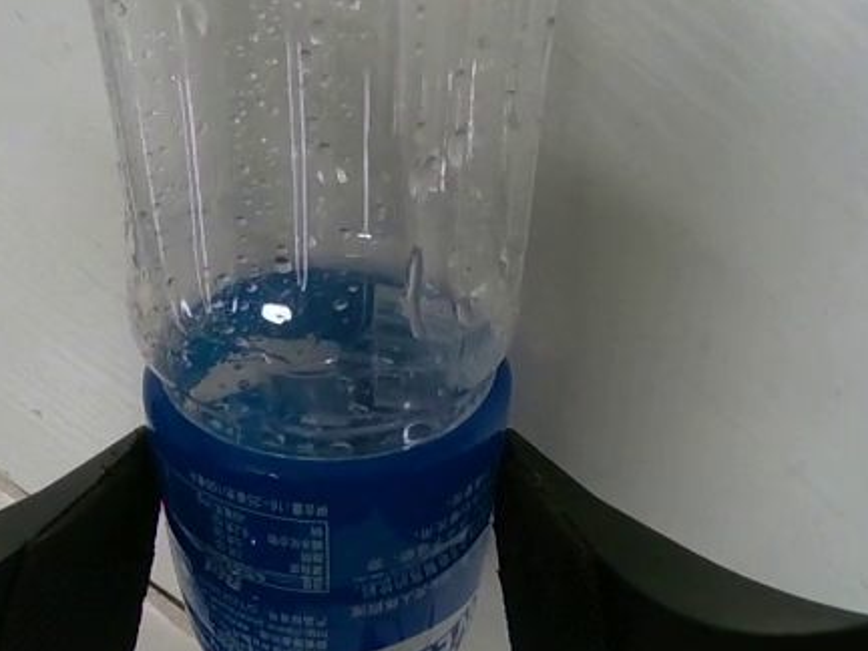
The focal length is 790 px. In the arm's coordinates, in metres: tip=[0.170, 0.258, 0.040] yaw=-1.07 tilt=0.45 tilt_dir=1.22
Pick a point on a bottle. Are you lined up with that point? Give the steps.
Bottle: pixel (324, 35)
Spot straight below the gripper: (329, 447)
Offset right in the picture ~ -0.009 m
Offset up in the picture ~ 0.069 m
Picture right, in the arm's axes = (cos(yaw), sin(yaw)) = (cos(-1.07), sin(-1.07)) = (0.480, -0.877)
Picture up, in the arm's axes = (-sin(yaw), cos(yaw)) = (0.877, 0.480)
Move = offset right * picture right + offset up * picture up = -0.009 * (0.480, -0.877) + 0.069 * (0.877, 0.480) = (0.056, 0.041) m
New position = tip + move = (0.170, 0.258) + (0.056, 0.041) = (0.226, 0.299) m
Distance to move = sqrt(0.056**2 + 0.041**2) = 0.069 m
Lined up (within 0.02 m)? 0.069 >= 0.02, so no
